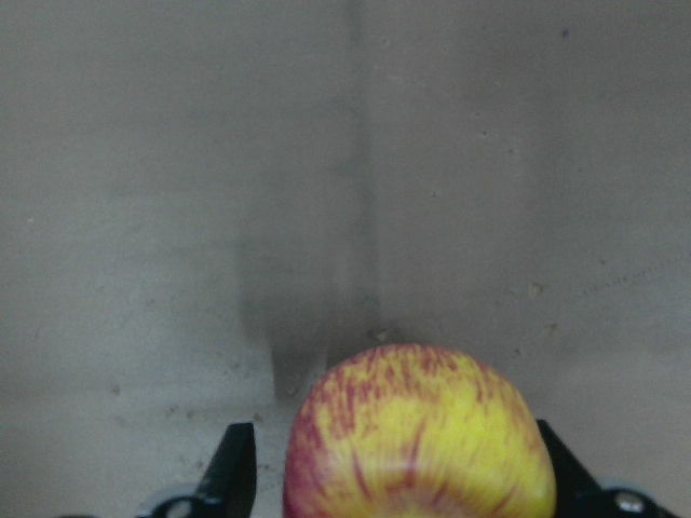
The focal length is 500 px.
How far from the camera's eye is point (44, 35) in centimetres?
15.1

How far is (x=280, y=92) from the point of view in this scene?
0.500 ft

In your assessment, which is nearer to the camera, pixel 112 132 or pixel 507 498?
pixel 507 498

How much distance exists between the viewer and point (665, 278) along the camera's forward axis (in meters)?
0.160

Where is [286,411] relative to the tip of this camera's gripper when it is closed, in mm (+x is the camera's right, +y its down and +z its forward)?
(-32, -8, 6)

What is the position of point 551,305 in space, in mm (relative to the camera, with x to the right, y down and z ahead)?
(66, 15, 161)

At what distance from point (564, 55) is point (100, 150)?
14.5cm

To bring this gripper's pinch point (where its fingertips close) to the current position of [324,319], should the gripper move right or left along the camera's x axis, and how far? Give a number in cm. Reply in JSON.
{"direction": "left", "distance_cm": 1.9}

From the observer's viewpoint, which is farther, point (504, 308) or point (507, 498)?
point (504, 308)

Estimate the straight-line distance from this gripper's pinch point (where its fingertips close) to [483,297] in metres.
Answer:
0.056

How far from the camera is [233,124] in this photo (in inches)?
6.06

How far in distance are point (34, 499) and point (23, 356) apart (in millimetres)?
51

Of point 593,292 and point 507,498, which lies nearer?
point 507,498

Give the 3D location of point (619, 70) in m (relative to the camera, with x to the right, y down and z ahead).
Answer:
(0.082, -0.058, 0.151)

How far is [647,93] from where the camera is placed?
0.498ft

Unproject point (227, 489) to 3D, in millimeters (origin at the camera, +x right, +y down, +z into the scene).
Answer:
(-28, 53, 116)

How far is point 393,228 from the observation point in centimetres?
15.8

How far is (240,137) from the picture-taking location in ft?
0.506

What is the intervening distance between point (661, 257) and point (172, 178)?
6.15 inches

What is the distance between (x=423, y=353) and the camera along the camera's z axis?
127 mm

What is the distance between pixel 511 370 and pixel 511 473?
65 mm

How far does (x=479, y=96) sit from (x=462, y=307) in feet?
0.215

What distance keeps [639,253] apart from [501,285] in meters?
0.045

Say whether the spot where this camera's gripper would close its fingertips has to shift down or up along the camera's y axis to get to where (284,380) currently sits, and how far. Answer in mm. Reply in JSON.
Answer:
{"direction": "up", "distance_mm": 18}

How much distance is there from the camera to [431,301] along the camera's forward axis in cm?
16.1
